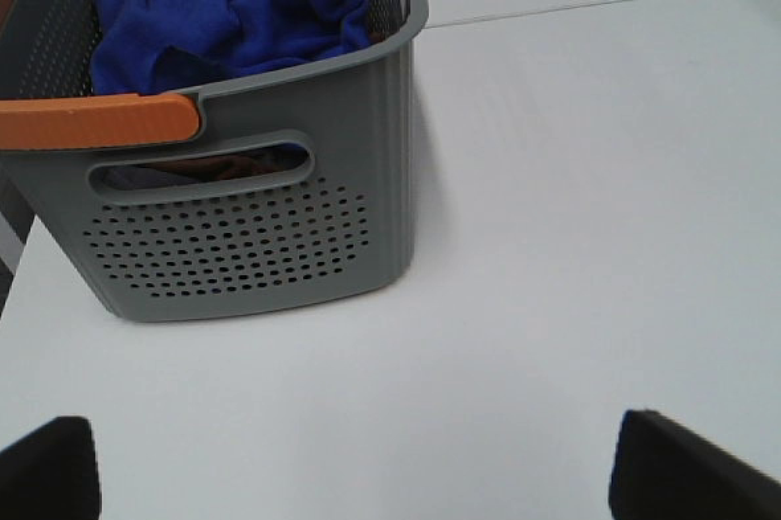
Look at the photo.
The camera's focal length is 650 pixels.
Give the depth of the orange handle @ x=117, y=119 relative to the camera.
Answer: 31.0 centimetres
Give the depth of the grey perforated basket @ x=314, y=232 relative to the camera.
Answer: 40.1 centimetres
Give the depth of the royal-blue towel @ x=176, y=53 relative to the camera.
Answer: 46.6 centimetres
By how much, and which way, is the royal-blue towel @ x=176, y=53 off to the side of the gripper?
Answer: left: 12.1 centimetres
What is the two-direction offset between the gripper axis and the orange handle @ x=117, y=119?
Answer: left: 10.9 centimetres, up: 3.7 centimetres
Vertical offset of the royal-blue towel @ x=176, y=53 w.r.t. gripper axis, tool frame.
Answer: up: 6.3 centimetres
